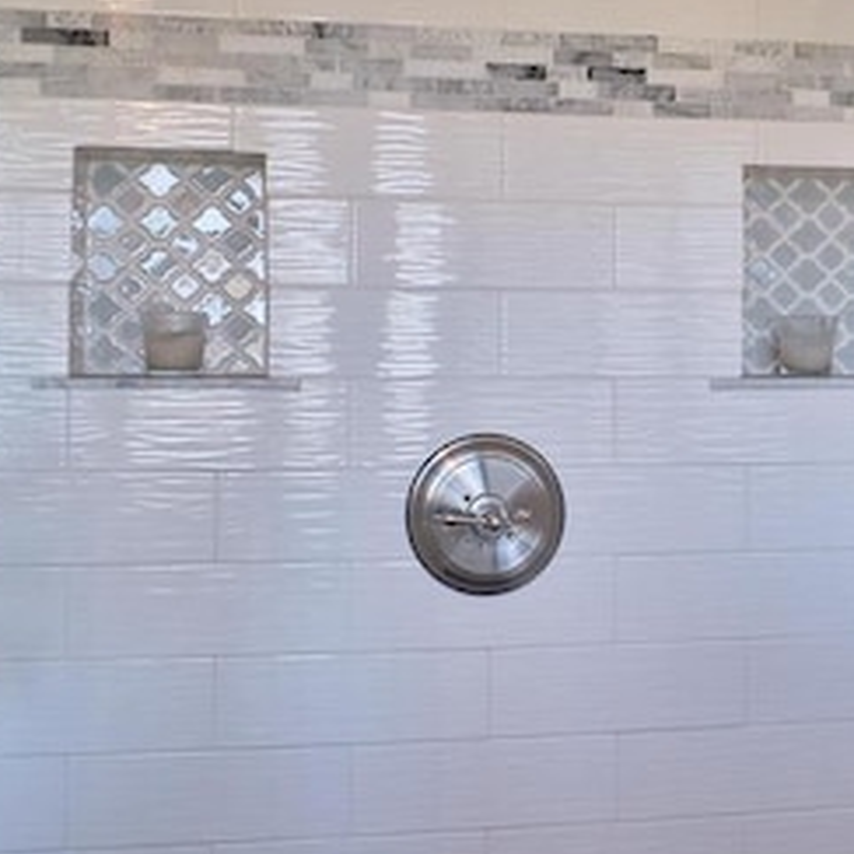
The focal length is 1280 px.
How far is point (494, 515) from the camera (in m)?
1.614
